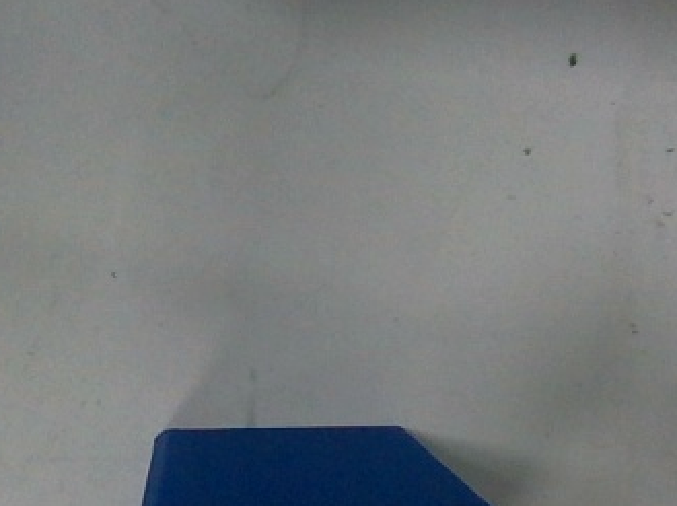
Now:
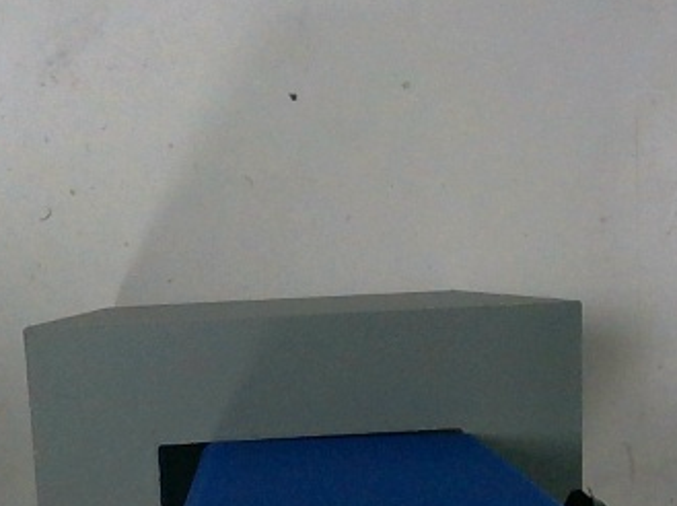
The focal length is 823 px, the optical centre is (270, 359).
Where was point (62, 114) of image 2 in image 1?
out of view
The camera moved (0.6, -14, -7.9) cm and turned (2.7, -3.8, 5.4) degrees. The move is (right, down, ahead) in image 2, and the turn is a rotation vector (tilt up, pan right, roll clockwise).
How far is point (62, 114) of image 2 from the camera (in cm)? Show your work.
In image 1: out of view, so can't triangulate
Depth by eye ≈ 19.9 cm
